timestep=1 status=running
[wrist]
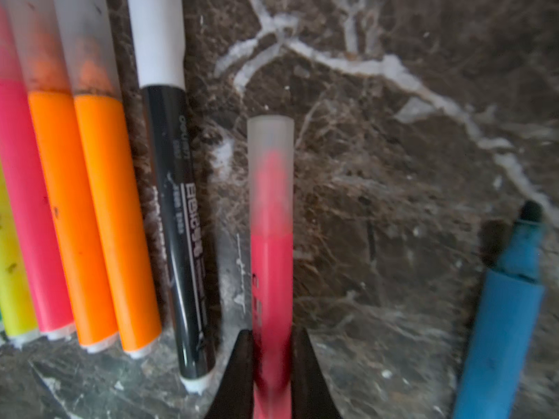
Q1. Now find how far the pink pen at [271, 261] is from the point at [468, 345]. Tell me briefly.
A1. 0.096 metres or so.

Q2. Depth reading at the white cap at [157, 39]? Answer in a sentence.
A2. Its depth is about 0.078 metres.

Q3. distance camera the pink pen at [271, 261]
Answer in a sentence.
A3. I'd say 0.080 metres.

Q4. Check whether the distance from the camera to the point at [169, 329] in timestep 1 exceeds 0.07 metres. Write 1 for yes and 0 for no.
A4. 1

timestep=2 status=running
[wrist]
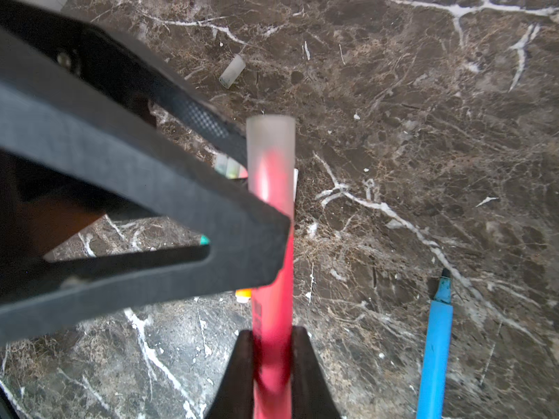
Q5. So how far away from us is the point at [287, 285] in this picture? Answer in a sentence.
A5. It's about 0.080 metres away.

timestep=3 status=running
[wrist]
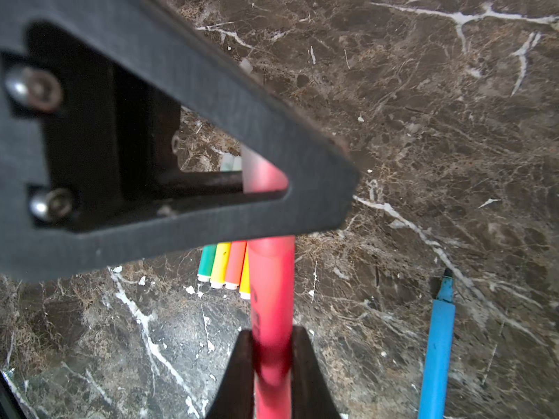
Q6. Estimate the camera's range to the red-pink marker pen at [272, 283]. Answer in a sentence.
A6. The depth is 0.080 metres.

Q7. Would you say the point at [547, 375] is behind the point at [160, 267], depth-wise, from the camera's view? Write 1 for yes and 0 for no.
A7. 0

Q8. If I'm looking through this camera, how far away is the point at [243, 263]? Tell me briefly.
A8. Looks like 0.235 metres.

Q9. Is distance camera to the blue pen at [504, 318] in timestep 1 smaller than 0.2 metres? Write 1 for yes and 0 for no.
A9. 1

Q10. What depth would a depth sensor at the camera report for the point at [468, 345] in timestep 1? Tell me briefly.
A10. Looks like 0.104 metres.

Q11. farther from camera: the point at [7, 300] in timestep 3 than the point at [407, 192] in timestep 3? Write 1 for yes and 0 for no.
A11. 1

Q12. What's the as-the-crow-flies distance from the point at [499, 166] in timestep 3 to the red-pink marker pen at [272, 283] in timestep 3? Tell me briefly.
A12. Roughly 0.252 metres.

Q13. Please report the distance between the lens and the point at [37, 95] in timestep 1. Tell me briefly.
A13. Approximately 0.081 metres.

